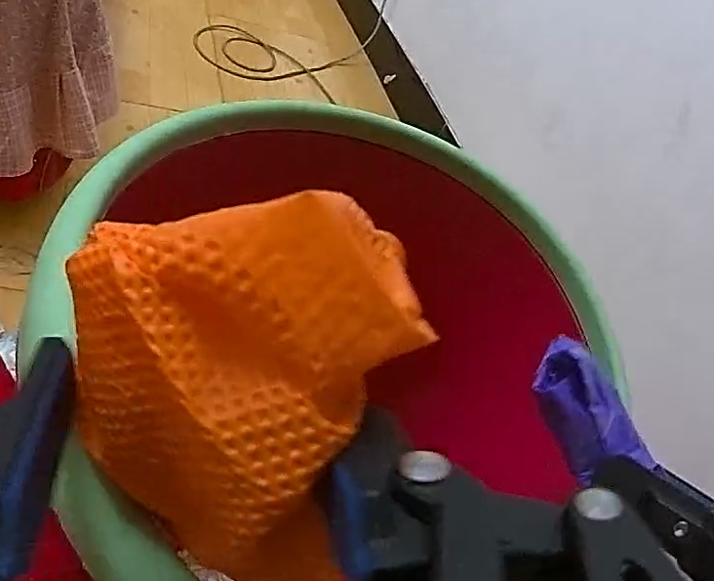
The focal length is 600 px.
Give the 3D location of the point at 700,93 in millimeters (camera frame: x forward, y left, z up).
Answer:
(784, -553, 265)

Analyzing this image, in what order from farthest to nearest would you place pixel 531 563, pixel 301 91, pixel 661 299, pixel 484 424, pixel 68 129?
pixel 301 91, pixel 661 299, pixel 68 129, pixel 484 424, pixel 531 563

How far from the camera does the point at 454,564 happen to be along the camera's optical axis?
6.8 centimetres

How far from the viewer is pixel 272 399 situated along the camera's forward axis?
8.9 centimetres

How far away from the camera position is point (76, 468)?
114mm

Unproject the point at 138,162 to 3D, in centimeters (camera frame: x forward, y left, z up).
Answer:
(18.6, 7.2, 4.2)

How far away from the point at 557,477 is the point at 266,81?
129.4 cm

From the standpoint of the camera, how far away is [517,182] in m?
1.160

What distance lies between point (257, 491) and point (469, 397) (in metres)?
0.248

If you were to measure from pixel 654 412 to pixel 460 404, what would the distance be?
678mm

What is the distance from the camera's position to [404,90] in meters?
1.523

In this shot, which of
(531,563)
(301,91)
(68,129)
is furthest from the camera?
(301,91)

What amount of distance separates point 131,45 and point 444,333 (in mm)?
1215

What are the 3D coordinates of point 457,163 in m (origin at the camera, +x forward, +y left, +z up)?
(0.282, -0.050, 0.059)

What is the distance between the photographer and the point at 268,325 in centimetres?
8.8

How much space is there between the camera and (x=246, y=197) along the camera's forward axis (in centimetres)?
25.7

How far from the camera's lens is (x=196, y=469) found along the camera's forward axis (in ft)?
0.304

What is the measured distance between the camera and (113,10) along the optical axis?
1.293m

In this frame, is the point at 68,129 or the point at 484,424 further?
the point at 68,129

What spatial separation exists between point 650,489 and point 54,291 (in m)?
0.186

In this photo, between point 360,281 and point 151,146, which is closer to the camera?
point 360,281

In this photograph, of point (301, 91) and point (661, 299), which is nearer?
point (661, 299)

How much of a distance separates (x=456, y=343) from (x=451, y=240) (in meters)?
0.058
